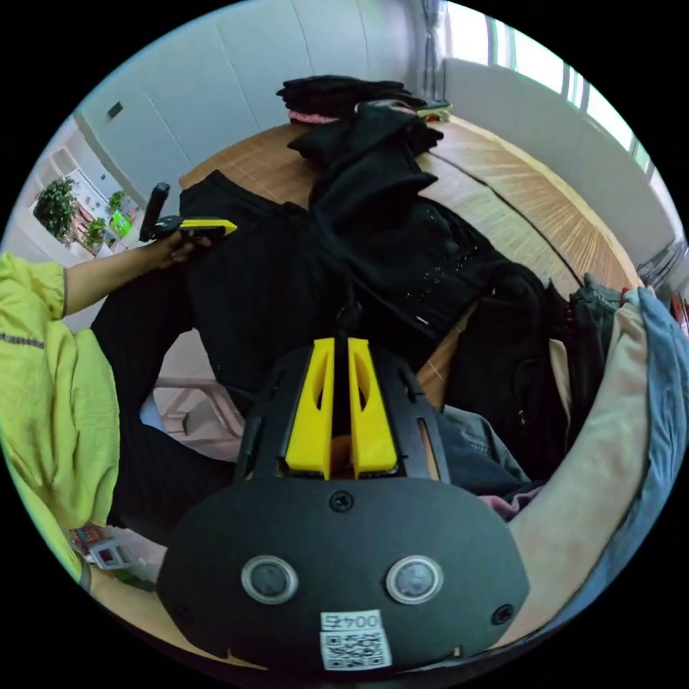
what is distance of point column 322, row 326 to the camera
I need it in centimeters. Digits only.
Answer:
25.2
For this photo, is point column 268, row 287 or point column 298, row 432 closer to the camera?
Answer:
point column 298, row 432
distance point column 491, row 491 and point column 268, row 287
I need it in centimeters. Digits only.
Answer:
39.7
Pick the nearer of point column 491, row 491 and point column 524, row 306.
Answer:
point column 491, row 491
